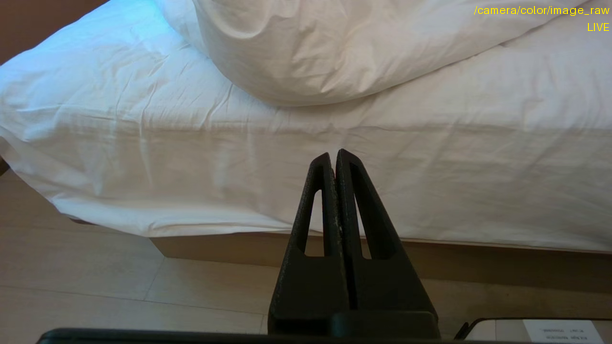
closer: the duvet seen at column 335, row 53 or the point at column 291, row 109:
duvet seen at column 335, row 53
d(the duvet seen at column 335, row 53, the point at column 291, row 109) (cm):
9.6
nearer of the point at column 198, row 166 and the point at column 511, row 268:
point at column 198, row 166
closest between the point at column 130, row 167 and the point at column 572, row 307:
point at column 130, row 167
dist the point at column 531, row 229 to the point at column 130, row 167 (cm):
65.7
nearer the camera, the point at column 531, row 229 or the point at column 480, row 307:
point at column 531, row 229
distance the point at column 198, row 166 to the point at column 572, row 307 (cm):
87.8
